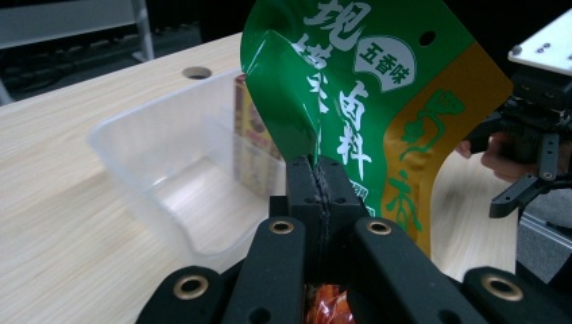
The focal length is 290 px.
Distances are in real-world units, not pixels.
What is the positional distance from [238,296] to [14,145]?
408 mm

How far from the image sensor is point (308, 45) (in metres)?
0.135

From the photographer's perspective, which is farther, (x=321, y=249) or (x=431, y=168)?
(x=431, y=168)

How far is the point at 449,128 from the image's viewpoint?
6.05 inches

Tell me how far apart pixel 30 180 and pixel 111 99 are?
161 millimetres

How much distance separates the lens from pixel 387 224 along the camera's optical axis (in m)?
0.073

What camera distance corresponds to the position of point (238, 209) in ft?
1.010

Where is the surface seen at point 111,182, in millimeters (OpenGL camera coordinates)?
(-186, -22, -309)

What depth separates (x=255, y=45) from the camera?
0.132 metres

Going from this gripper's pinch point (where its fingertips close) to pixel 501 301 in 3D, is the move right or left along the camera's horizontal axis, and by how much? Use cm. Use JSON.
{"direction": "right", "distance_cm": 2.9}

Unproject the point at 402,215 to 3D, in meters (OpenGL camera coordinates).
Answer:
(0.065, -0.029, -0.162)

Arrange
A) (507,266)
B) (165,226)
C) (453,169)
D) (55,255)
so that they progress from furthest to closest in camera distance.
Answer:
1. (453,169)
2. (507,266)
3. (55,255)
4. (165,226)

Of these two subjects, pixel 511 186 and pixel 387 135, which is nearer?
pixel 387 135

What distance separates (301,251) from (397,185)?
0.379 ft

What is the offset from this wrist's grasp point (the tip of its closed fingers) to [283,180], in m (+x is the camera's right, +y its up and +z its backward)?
(-0.012, -0.010, -0.170)

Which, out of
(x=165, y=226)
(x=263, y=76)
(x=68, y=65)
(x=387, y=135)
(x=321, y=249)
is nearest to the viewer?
(x=321, y=249)

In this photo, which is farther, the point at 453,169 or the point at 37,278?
the point at 453,169

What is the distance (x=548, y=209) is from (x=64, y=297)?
1817 millimetres

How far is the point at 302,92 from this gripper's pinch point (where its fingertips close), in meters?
0.040

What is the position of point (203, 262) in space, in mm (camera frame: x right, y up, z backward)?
(-64, -77, -225)

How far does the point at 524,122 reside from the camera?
10.27 inches

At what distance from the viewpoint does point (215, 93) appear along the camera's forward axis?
326mm

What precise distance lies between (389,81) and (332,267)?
0.099 metres

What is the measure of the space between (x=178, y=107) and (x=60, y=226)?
0.504 ft

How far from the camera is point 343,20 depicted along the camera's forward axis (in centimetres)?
14.0

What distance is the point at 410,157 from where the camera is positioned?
161 mm

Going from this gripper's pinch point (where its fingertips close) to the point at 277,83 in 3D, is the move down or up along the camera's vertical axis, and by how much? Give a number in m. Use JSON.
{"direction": "up", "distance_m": 0.041}
